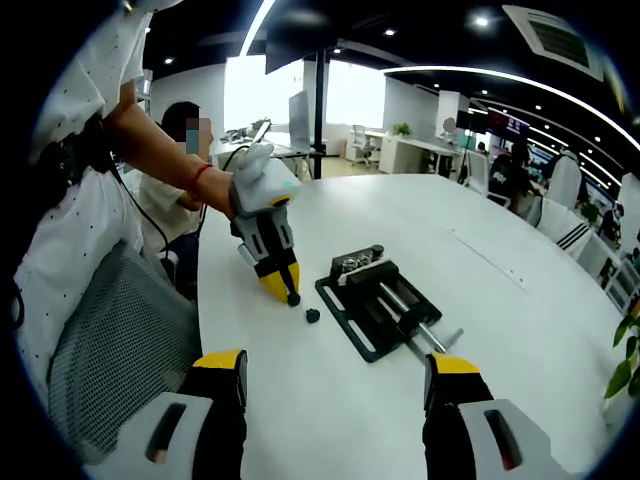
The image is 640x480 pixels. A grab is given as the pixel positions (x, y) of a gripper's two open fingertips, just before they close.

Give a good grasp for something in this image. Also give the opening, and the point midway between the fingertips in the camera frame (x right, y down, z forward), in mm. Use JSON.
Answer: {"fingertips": [[309, 300], [315, 336]], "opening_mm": 63, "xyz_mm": [-24, 86, 275]}

